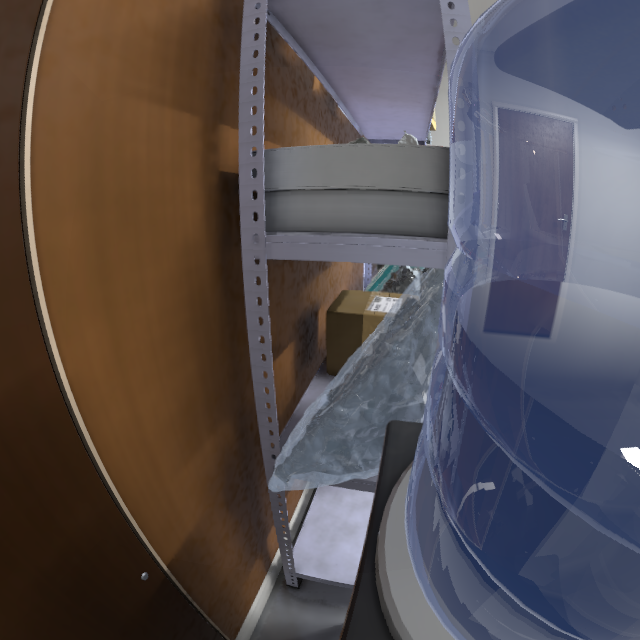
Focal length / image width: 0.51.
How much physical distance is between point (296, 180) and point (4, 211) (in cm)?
32.1

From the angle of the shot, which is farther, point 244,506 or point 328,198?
point 244,506

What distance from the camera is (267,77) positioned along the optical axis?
0.461 m

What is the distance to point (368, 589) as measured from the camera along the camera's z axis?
15.6 cm

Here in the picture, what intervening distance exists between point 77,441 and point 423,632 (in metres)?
0.280

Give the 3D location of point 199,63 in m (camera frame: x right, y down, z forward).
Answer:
(-0.149, -0.316, 0.291)

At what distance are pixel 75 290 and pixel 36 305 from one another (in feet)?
0.135

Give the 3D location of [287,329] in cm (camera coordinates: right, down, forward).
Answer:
(-7.2, 2.1, 71.0)

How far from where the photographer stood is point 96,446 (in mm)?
230

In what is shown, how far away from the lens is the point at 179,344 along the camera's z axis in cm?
35.3

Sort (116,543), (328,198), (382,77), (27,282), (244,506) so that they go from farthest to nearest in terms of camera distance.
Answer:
(382,77)
(244,506)
(328,198)
(116,543)
(27,282)

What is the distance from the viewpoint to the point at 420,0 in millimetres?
281

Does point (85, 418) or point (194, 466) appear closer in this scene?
point (85, 418)

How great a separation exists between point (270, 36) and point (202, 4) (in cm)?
22.8

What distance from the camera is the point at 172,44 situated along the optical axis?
0.239 m

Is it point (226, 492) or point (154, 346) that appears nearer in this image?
point (154, 346)

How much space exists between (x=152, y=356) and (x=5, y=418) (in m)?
0.177

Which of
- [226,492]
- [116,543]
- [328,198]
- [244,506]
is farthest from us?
[244,506]

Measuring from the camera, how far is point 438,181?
1.098 feet

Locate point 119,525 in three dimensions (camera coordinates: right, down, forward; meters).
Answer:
(-0.201, 0.206, 0.234)

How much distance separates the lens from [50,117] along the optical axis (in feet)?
0.482

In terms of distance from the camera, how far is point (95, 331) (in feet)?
0.763

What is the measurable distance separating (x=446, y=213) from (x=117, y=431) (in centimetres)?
42.7
